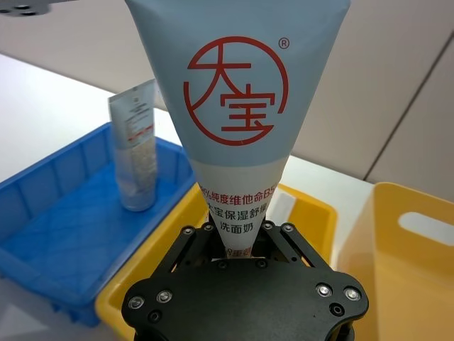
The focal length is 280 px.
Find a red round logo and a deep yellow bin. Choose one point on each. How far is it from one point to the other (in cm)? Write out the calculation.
Red round logo: at (246, 129), depth ≈ 10.0 cm
Deep yellow bin: at (314, 218), depth ≈ 37.4 cm
Difference in the image plane ≈ 13.5 cm
Depth difference = 37.4 − 10.0 = 27.4 cm
Total distance = √(difference in the image plane² + depth difference²) = √(13.5² + 27.4²) = 30.5 cm
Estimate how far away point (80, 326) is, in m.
0.273
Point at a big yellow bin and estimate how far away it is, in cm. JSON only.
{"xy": [404, 269], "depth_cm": 39.1}
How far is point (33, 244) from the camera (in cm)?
32.7
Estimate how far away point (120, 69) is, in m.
0.597
